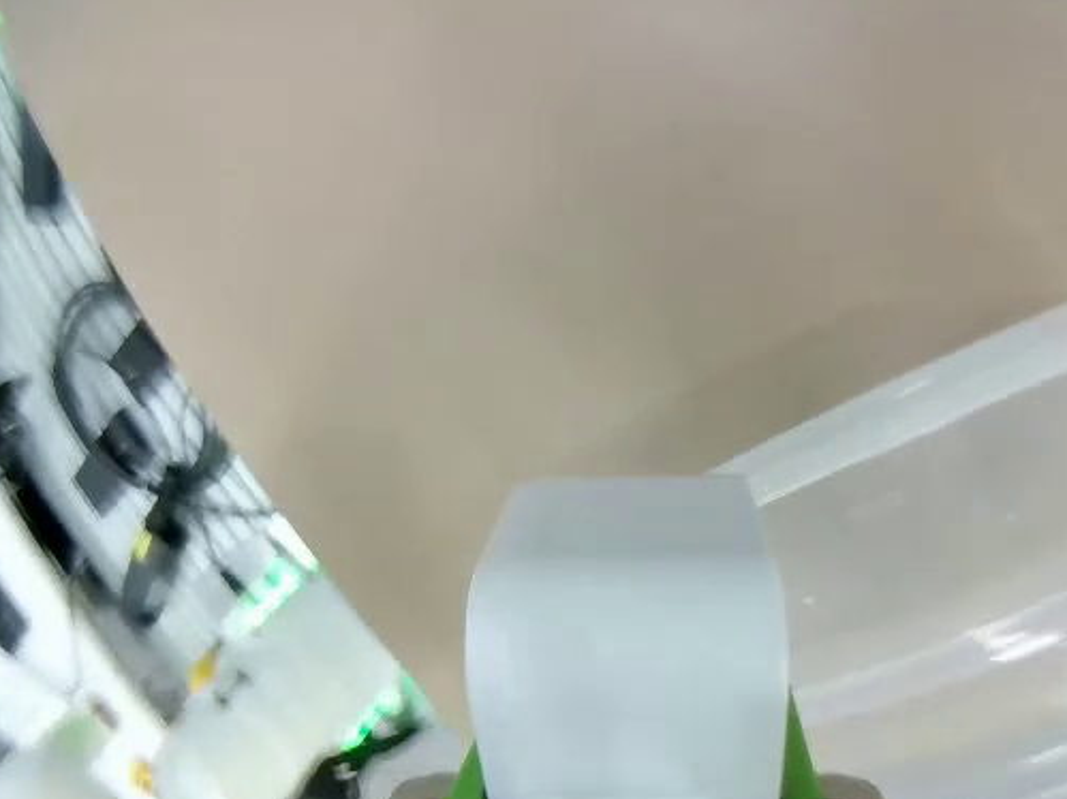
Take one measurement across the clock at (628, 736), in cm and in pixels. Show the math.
Actual span ≈ 4.3 cm
Edges: (478, 738), (782, 734)
Span in the image = √((782 − 478)² + (738 − 734)²) = 304 px
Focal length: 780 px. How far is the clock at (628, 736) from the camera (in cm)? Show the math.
Depth = focal length × actual span / span in the image = 780 × 4.3 / 304 = 11.0 cm
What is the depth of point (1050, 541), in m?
0.331
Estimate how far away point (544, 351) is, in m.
0.362
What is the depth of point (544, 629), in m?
0.102
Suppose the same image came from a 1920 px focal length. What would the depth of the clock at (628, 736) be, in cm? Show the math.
Depth = focal length × actual span / span in the image = 1920 × 4.3 / 304 = 27.2 cm
